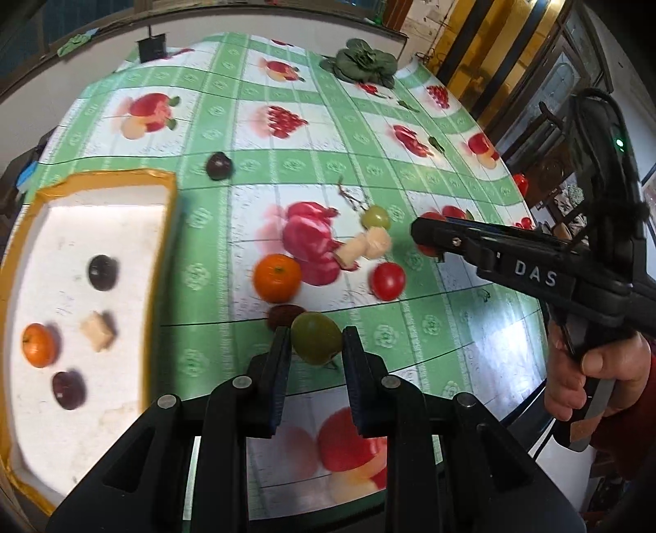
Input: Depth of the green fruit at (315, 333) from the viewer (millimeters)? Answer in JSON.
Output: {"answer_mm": 117}
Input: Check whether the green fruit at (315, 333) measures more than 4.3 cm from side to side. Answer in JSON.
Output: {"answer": false}
